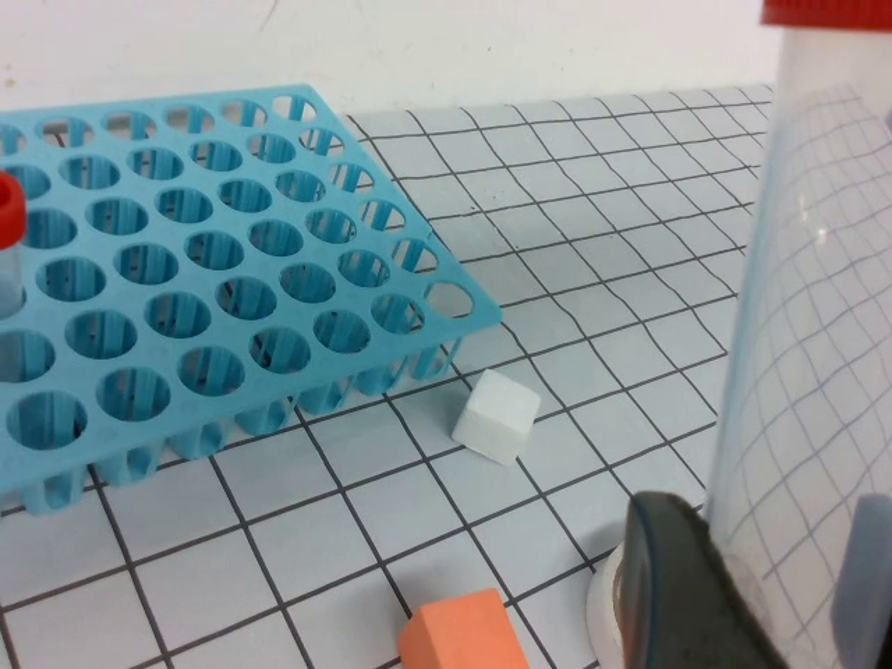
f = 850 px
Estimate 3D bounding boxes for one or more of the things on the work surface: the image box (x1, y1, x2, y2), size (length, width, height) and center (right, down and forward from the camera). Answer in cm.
white cube: [452, 369, 541, 464], [3.5, 3.2, 2.8], [2.5, 4.5, 44.2] cm

